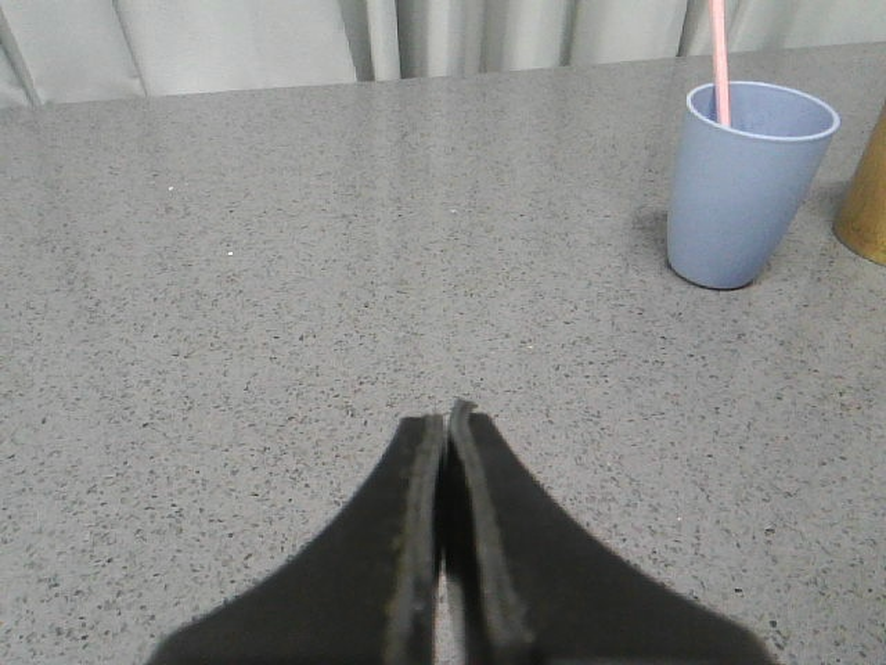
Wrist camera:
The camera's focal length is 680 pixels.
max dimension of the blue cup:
0.118 m.
